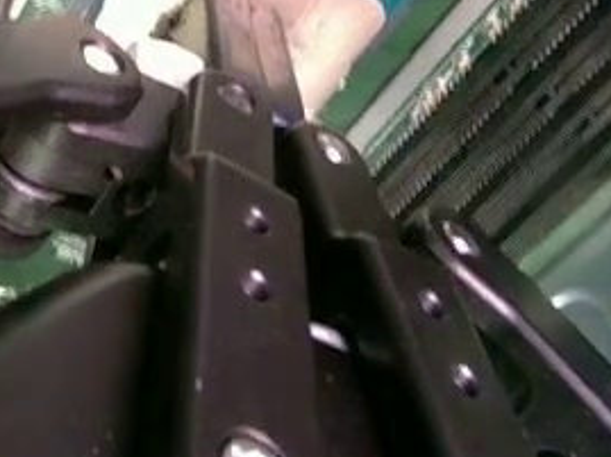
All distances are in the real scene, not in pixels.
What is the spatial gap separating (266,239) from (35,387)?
31 mm

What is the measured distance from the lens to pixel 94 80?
0.107 metres

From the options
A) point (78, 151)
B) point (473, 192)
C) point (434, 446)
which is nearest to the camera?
point (434, 446)

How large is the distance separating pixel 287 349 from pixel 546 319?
5.3cm

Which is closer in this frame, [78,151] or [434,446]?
[434,446]

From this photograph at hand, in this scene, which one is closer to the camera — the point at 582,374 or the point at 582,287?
the point at 582,374

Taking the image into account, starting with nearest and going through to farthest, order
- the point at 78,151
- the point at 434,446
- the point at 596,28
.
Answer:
the point at 434,446 → the point at 78,151 → the point at 596,28

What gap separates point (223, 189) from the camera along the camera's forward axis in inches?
3.84

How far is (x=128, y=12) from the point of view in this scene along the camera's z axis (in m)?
0.150

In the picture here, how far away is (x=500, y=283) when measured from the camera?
0.409ft

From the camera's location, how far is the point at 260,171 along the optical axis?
112 millimetres

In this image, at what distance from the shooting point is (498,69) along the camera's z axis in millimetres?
173

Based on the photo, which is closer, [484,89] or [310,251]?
[310,251]

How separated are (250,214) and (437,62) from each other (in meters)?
0.085

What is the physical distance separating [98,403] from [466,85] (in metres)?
0.119

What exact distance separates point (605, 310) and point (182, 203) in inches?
4.81

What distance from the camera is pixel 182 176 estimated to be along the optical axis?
10.1cm

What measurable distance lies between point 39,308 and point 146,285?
13mm

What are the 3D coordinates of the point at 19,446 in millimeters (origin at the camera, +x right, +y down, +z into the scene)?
(-21, 16, 66)

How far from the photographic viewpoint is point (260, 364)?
78mm

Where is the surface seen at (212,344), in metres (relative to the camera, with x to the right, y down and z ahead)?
(-0.008, 0.009, 0.076)

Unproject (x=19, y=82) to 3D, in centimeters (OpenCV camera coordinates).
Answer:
(-3.2, -1.6, 9.8)

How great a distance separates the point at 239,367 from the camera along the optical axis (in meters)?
0.076
